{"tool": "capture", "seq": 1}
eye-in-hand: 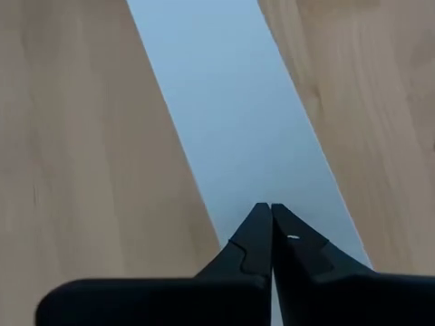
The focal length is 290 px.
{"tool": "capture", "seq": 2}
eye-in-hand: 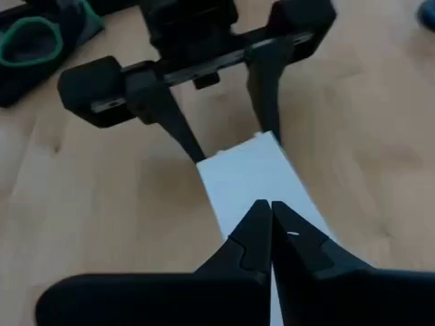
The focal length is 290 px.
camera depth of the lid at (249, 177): 18 cm
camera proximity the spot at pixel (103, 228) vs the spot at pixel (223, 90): the spot at pixel (103, 228)
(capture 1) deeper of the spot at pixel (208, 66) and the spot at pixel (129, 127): the spot at pixel (129, 127)
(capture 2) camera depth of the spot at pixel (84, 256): 24 cm
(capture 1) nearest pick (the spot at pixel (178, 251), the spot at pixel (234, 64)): the spot at pixel (234, 64)
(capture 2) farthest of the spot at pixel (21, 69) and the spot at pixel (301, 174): the spot at pixel (21, 69)
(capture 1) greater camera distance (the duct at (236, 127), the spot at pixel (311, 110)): the spot at pixel (311, 110)
